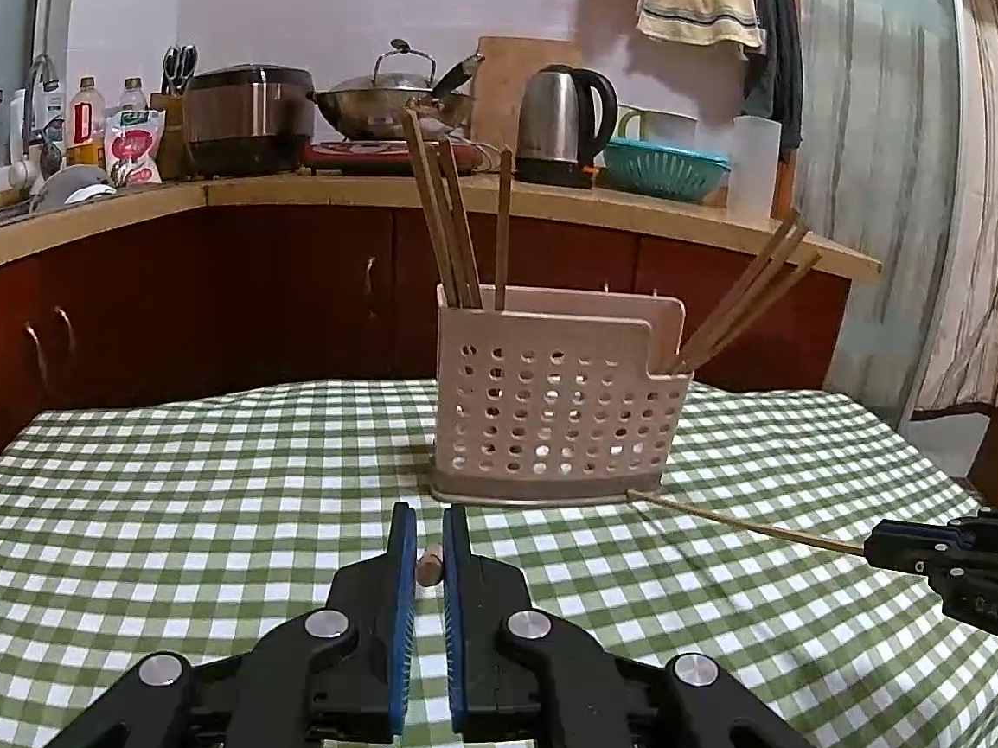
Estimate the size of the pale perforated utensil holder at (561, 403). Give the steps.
Real span ≈ 15.7 cm
Opposite edges: (558, 504), (566, 290)
Span in the image = √((566 - 558)² + (504 - 290)²) = 214 px
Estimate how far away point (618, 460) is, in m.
0.369
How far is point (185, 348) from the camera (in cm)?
86.4
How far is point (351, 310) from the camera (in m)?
0.862
